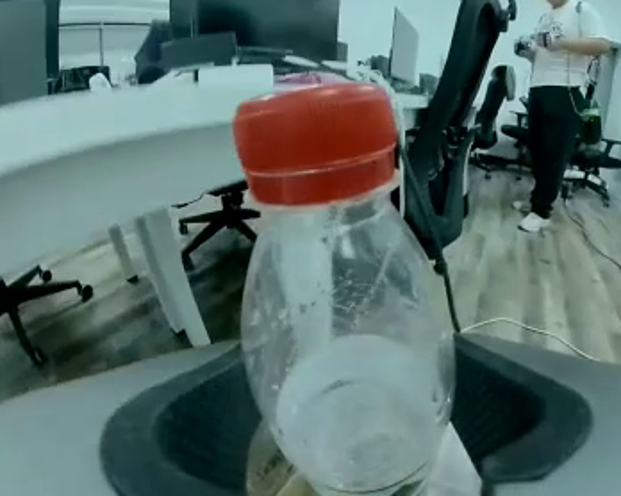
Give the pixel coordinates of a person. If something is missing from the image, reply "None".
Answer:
(554, 99)
